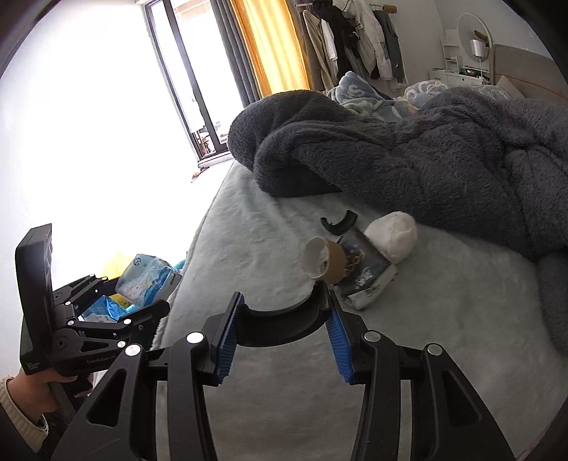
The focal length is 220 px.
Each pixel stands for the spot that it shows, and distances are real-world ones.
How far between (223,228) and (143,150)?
154.7cm

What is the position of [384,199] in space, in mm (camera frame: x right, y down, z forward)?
(136, -53, 267)

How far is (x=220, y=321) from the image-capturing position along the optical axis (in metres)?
0.09

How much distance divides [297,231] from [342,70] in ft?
5.53

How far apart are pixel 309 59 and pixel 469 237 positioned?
170.1 centimetres

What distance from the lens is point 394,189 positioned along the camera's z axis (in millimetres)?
254

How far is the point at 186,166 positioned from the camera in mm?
1969

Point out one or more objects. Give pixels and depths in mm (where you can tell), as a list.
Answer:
- black tissue pack (362, 273): 182 mm
- cardboard tape roll (325, 262)
- small black clip (339, 223): 284 mm
- white crumpled wad (394, 236): 192 mm

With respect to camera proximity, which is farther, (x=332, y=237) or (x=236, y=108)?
(x=236, y=108)

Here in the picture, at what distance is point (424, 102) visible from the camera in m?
0.44

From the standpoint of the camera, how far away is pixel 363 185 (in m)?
0.28

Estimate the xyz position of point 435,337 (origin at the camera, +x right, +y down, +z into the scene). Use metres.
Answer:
(0.132, 0.085, 0.140)

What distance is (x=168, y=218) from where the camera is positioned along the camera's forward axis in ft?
4.96

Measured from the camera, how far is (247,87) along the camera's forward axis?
1.52 m

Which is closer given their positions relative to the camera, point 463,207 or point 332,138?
point 463,207

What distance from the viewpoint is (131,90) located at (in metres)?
1.12

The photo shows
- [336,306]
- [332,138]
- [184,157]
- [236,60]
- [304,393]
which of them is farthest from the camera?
[184,157]

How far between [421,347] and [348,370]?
0.12 metres
